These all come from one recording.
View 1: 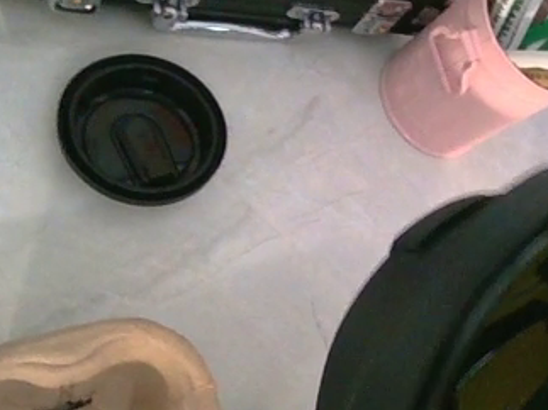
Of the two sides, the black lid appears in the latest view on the left.
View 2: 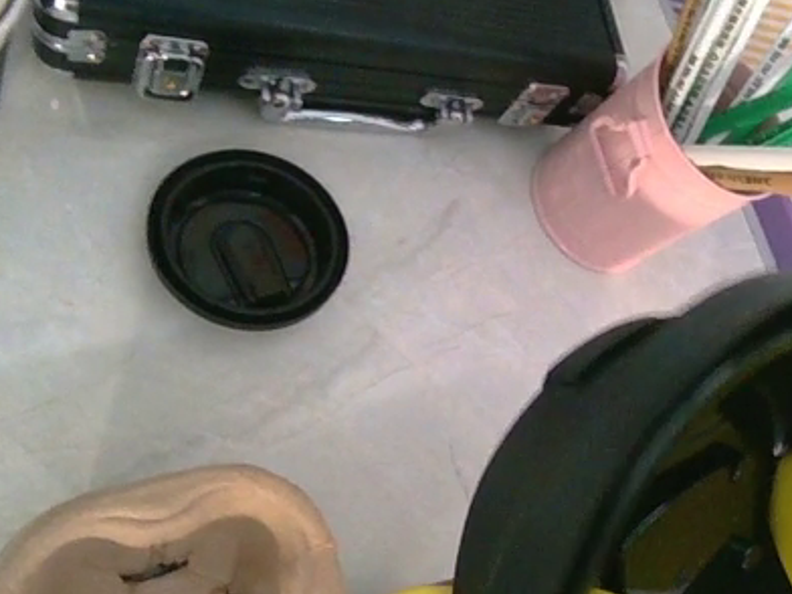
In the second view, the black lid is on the left.
